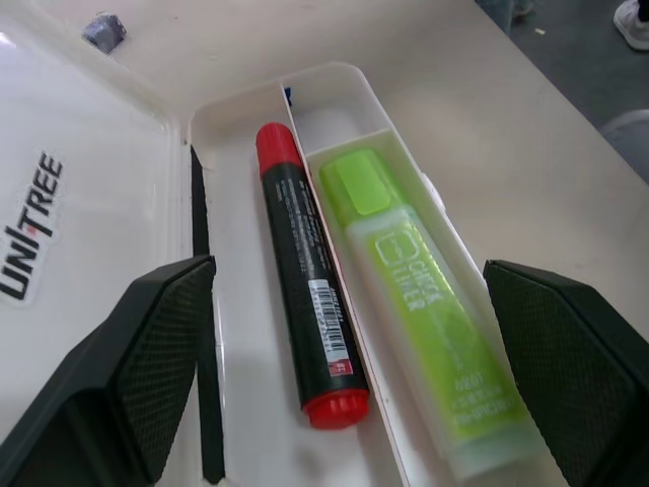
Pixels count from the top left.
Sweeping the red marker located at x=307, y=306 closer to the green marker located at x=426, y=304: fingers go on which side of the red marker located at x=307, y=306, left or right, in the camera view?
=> left
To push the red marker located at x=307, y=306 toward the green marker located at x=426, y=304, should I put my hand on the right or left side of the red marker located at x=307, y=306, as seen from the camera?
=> left
